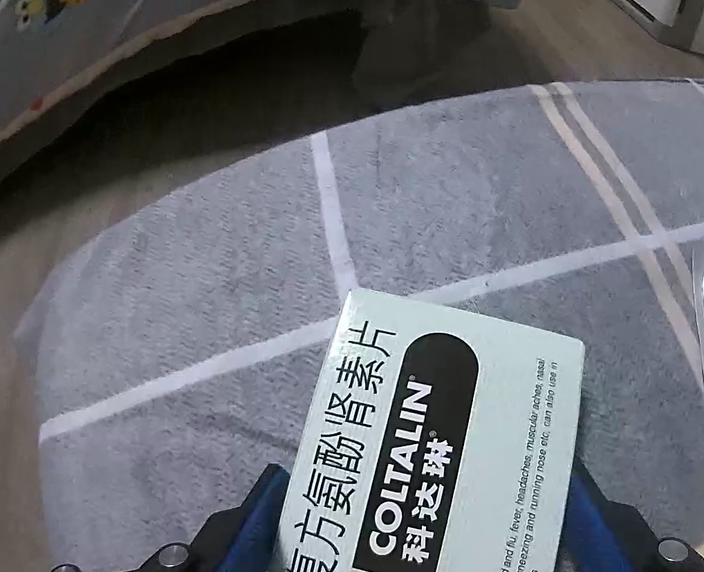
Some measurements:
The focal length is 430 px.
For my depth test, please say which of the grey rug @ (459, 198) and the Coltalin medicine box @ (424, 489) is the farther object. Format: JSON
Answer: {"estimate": "grey rug"}
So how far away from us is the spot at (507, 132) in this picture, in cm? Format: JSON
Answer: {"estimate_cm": 18.2}
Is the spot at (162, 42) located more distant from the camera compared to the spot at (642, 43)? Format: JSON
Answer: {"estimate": false}
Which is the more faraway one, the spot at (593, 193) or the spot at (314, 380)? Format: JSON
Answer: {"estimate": "spot at (593, 193)"}
